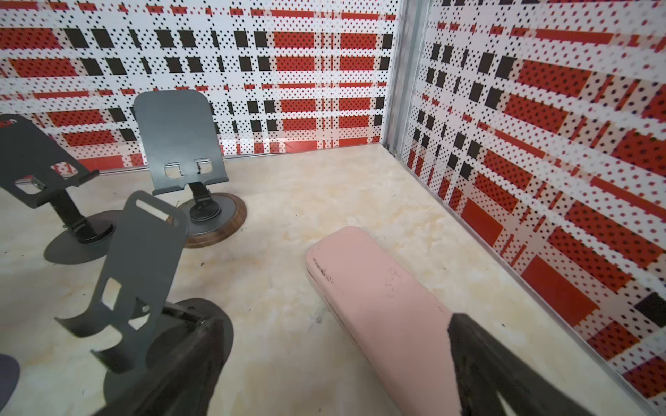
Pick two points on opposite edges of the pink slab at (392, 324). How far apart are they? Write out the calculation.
True size ≈ 7.1 cm
Opposite edges: (359, 348), (434, 296)
Apparent size = √((434 - 359)² + (348 - 296)²) = 91 px
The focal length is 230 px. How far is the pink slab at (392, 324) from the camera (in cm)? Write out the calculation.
Distance = focal length × true size / apparent size = 230 × 7.1 / 91 = 17.9 cm
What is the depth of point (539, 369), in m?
0.180
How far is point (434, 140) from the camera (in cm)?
42.6
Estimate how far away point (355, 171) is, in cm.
40.2
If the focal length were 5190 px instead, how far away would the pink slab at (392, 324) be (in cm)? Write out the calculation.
Distance = focal length × true size / apparent size = 5190 × 7.1 / 91 = 404.9 cm
